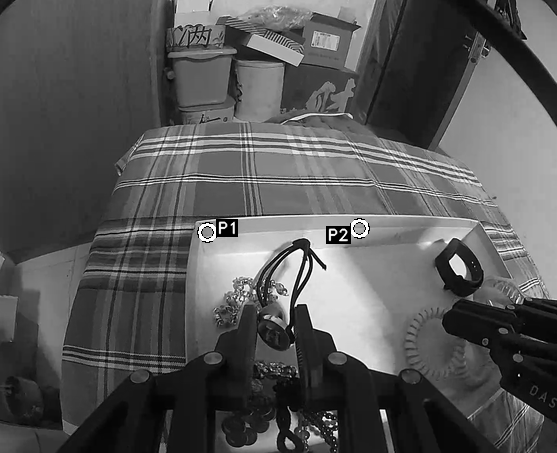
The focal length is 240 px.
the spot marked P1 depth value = 14.6 centimeters.
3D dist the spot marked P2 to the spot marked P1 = 10.7 centimeters.
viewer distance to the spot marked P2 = 17.3 centimeters.
